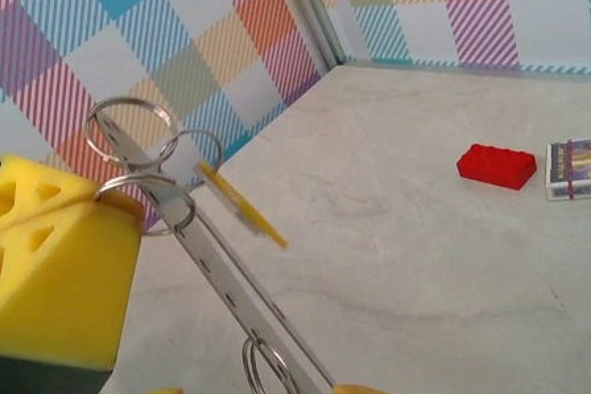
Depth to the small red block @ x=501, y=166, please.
49 cm
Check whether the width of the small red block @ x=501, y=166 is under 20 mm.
no
